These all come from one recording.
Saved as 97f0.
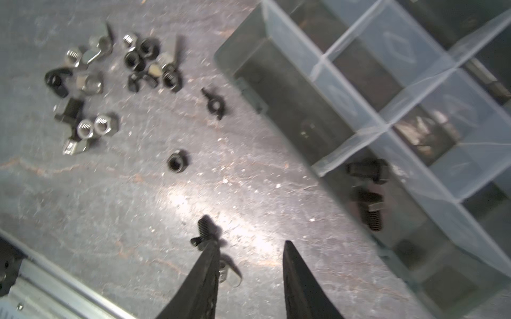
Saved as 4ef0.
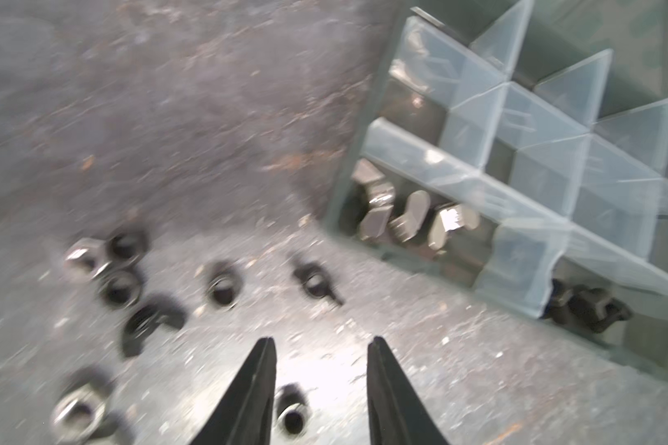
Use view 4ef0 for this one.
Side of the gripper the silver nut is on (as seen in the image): left
